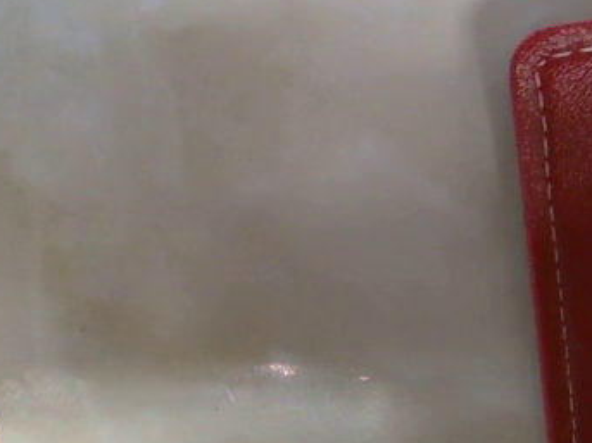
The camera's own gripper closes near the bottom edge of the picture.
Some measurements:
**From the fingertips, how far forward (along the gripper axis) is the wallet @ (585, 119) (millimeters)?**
roughly 10 mm

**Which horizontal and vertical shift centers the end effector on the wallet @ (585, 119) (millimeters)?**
right 32 mm, up 42 mm

